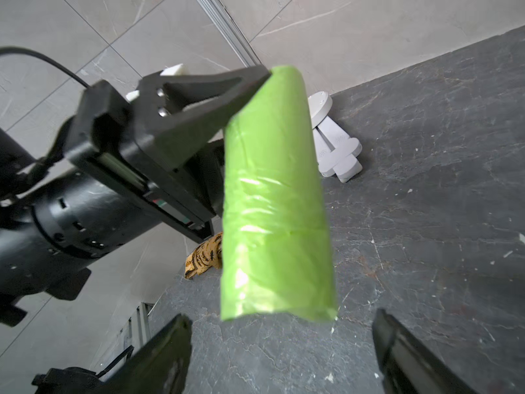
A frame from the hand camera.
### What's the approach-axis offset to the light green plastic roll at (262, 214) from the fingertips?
1.9 centimeters.

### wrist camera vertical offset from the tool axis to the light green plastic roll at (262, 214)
4.0 centimeters up.

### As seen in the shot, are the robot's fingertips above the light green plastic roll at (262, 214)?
No.

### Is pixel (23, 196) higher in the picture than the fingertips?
Yes.

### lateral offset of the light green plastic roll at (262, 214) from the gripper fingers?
1.1 centimeters left.

